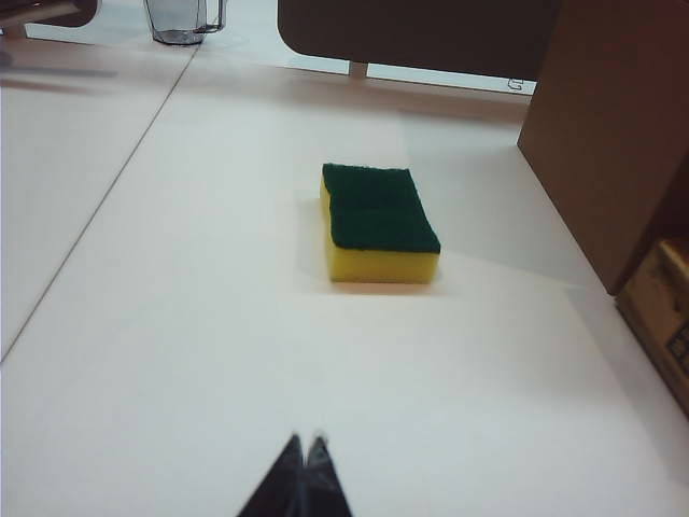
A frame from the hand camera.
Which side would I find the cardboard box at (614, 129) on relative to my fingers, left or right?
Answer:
right
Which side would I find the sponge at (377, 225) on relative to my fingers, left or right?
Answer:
right
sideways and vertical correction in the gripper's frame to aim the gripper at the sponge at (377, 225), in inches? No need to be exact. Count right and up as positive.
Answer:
1, -2
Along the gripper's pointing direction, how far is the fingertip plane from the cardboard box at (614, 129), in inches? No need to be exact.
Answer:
11
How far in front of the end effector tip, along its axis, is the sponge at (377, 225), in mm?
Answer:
225
